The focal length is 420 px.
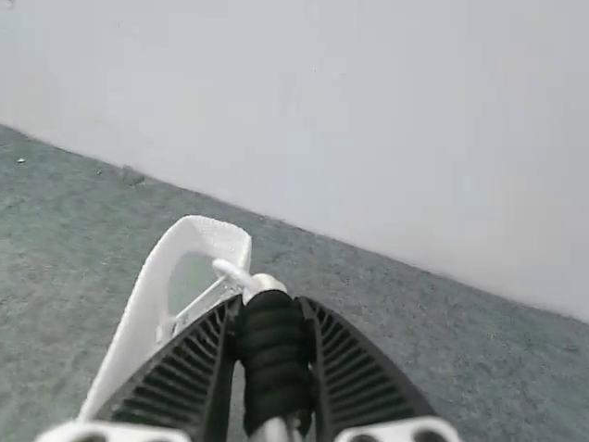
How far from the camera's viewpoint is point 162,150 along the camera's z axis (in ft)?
1.652

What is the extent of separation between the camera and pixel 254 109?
0.429m

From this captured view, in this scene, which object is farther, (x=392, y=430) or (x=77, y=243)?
(x=77, y=243)

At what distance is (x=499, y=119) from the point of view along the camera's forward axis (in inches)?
13.70

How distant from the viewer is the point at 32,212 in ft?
1.536

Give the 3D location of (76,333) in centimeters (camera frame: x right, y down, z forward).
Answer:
(-18.2, 9.4, 35.5)

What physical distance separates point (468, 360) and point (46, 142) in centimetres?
57.4

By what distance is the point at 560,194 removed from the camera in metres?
0.363

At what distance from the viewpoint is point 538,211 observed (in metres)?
0.379

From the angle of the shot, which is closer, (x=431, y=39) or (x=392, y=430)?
(x=392, y=430)

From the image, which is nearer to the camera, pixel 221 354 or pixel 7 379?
pixel 221 354

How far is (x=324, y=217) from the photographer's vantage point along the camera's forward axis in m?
0.471

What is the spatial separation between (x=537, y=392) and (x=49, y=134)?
0.616 metres

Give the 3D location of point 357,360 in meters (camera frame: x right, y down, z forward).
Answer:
(0.014, 0.032, 0.096)

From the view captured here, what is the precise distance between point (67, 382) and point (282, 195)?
27.0 cm

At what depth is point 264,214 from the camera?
49.2cm

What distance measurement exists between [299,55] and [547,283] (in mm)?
326
